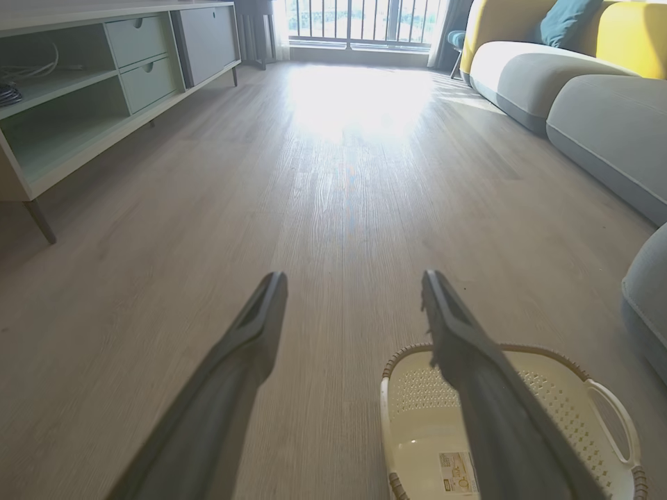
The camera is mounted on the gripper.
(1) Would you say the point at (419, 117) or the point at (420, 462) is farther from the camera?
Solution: the point at (419, 117)
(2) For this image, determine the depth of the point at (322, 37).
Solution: 3.09m
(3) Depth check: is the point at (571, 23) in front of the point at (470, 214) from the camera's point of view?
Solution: no
